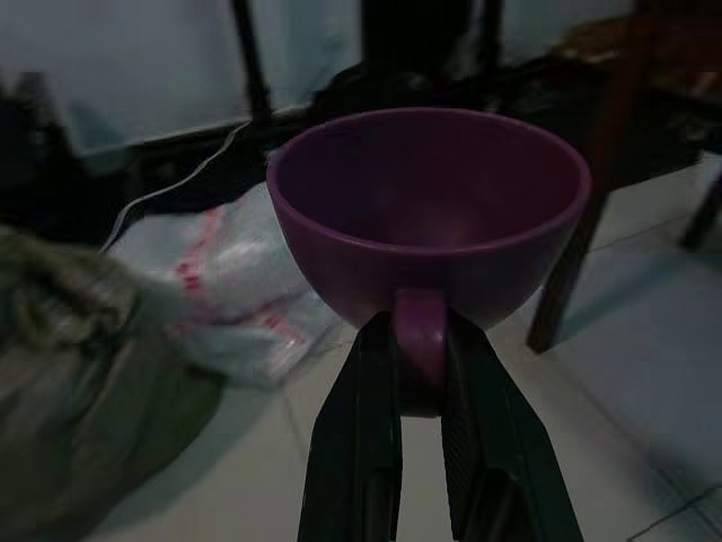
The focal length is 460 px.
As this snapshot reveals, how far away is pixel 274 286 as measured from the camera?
0.906 m

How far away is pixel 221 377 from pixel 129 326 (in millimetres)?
327

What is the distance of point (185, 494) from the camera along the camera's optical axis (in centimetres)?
77.9

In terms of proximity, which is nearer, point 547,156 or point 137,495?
point 547,156

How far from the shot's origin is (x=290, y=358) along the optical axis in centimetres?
91.1

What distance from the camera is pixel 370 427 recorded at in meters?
0.068

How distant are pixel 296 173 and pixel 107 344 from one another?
1.971 ft

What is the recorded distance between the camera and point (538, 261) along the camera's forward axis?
0.106 m

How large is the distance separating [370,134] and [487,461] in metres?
0.129

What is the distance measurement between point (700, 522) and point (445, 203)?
0.866 metres

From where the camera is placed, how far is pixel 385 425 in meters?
0.069

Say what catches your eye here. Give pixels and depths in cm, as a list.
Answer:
- purple cup (429,208): 17.9 cm

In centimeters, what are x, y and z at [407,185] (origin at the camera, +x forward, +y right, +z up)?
(17.8, 1.9, 3.2)

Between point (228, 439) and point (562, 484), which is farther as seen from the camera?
point (228, 439)

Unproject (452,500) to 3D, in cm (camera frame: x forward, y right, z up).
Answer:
(7.8, 1.6, -4.0)

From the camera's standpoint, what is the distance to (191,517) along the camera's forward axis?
0.750 meters

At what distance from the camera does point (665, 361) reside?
93.4 centimetres
